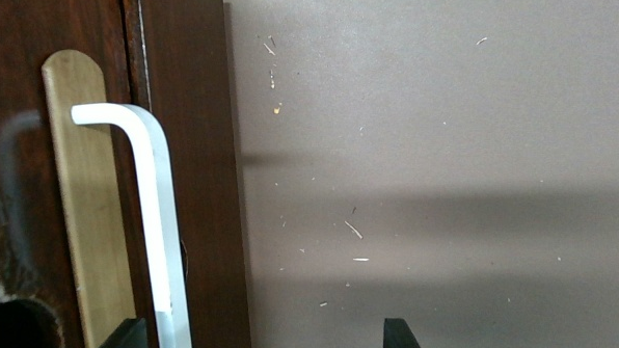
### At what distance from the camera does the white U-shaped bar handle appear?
0.144m

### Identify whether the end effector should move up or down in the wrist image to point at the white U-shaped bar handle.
up

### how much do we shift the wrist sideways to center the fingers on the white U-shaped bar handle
0.042m to the left

